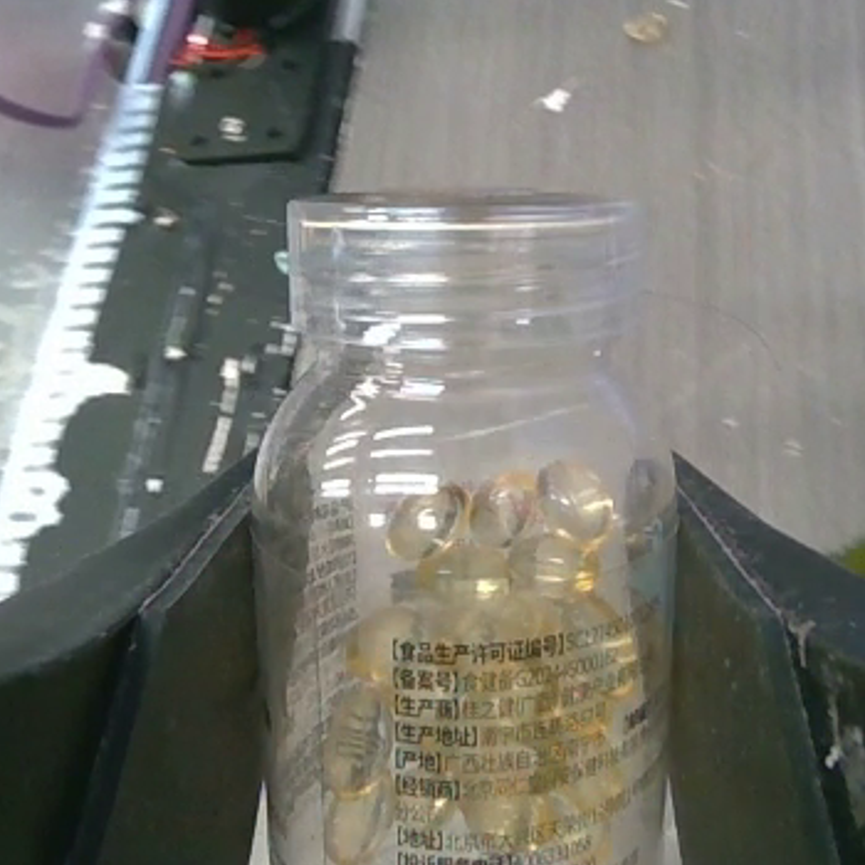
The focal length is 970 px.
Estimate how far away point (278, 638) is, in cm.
10.5
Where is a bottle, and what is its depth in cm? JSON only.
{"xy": [463, 488], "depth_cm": 9.6}
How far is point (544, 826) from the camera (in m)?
0.10
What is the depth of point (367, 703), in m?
0.10
